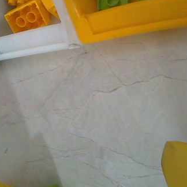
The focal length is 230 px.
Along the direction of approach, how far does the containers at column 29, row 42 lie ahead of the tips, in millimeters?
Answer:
Around 170 millimeters
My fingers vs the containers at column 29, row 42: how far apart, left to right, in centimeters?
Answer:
4.0 centimeters to the left
